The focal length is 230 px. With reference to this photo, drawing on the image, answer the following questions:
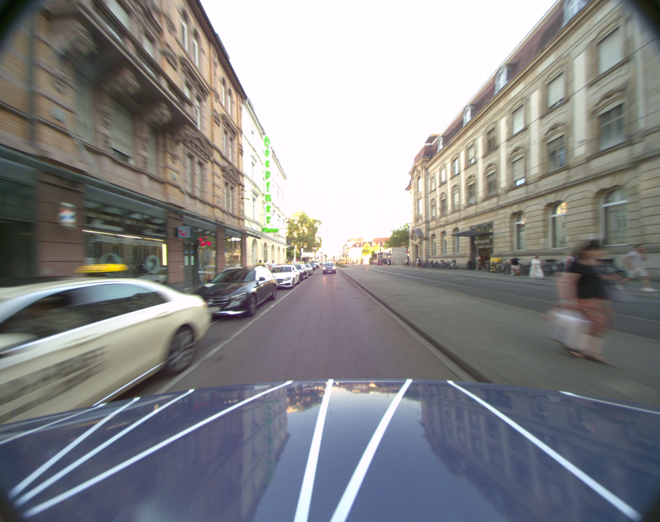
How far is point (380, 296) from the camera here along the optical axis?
9.57 m

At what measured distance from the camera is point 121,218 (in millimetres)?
9209

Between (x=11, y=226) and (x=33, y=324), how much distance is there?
5.38 meters

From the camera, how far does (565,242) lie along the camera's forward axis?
1738 centimetres

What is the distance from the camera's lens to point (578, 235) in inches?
617

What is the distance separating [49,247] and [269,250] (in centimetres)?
2186

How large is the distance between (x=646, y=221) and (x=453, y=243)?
19846mm

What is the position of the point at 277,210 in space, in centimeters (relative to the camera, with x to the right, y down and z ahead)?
(-755, -744, 3280)

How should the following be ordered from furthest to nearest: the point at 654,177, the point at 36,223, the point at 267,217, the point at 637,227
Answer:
the point at 267,217, the point at 637,227, the point at 654,177, the point at 36,223

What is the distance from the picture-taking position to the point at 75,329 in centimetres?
217

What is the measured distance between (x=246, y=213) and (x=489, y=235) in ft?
82.3

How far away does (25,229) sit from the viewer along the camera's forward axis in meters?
5.42

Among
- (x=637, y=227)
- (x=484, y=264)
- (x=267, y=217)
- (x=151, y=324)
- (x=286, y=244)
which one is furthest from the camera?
(x=286, y=244)

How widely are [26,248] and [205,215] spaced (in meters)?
8.09

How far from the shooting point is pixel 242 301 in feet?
21.5

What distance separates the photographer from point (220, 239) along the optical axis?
14.8 meters

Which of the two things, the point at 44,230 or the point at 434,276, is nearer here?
the point at 44,230

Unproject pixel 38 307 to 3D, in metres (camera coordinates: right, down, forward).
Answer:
(-2.57, 0.38, 2.04)

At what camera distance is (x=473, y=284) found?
44.4 ft

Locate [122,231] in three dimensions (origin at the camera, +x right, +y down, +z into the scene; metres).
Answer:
(-7.11, -1.10, 7.89)

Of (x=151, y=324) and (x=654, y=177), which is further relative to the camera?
(x=654, y=177)

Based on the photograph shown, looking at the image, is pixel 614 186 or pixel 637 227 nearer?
pixel 637 227

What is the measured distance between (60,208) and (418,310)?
9.77 meters
